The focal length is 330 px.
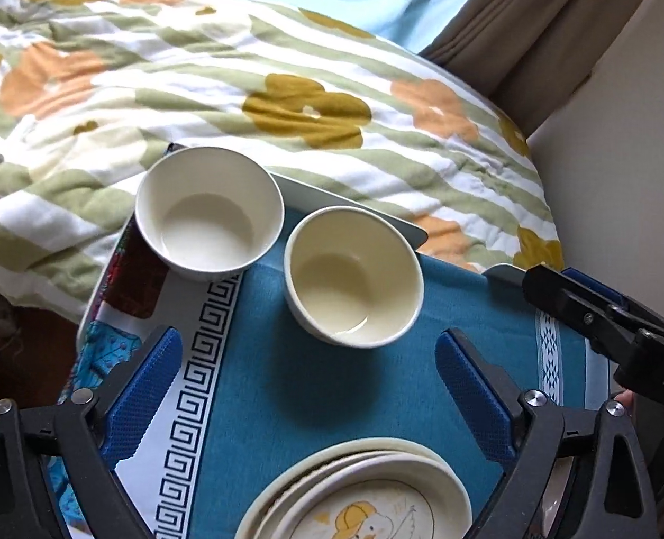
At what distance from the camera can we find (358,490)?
0.207 m

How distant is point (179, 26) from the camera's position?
0.578 meters

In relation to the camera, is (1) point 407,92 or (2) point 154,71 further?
(1) point 407,92

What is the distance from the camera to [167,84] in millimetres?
519

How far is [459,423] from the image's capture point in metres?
0.287

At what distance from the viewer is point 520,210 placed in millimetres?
809

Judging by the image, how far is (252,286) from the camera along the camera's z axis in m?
0.266

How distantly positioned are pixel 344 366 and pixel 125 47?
791mm

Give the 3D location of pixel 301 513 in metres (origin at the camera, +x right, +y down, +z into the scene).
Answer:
(-0.017, 0.168, 0.176)

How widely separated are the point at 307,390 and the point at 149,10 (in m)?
0.964

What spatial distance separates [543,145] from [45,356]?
1.924 metres

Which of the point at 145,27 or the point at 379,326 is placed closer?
the point at 379,326

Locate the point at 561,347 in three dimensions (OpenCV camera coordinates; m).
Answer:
(0.349, 0.127, 0.397)

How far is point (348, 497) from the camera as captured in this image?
20.2cm

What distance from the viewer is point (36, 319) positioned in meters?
0.685

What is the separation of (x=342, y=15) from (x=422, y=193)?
93.6cm

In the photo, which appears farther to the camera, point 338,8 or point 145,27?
point 338,8

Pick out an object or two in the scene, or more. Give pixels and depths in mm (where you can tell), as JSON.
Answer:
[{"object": "wall", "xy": [637, 89]}, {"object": "white bowl", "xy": [209, 213], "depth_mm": 268}, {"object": "floor", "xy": [32, 363]}, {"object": "blue cloth", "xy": [336, 397], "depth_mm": 256}, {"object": "cream bowl", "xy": [354, 277], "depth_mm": 297}]
